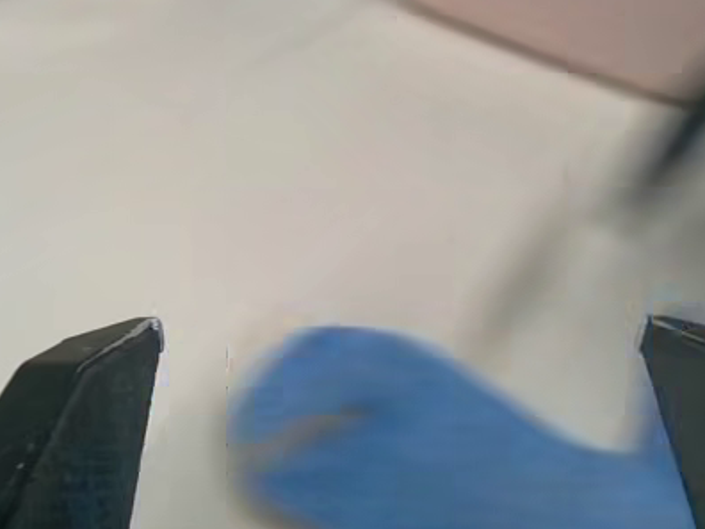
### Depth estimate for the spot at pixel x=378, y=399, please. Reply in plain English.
The distance from the camera to the spot at pixel x=378, y=399 is 21.1 cm.

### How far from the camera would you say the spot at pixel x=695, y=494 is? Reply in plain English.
In this image, the depth of the spot at pixel x=695, y=494 is roughly 8.7 cm.

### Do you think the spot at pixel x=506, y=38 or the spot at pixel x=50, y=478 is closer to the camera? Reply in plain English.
In the depth comparison of the spot at pixel x=506, y=38 and the spot at pixel x=50, y=478, the closer one is the spot at pixel x=50, y=478.

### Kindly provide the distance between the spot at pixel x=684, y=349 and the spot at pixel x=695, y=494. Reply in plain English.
Measured in 3D, the distance from the spot at pixel x=684, y=349 to the spot at pixel x=695, y=494 is 1.8 cm.

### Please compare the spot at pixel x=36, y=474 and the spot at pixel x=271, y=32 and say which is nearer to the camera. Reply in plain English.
Between the spot at pixel x=36, y=474 and the spot at pixel x=271, y=32, the lens is nearest to the spot at pixel x=36, y=474.

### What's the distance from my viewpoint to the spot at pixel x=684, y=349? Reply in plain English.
The spot at pixel x=684, y=349 lies at roughly 9.0 cm from the camera.

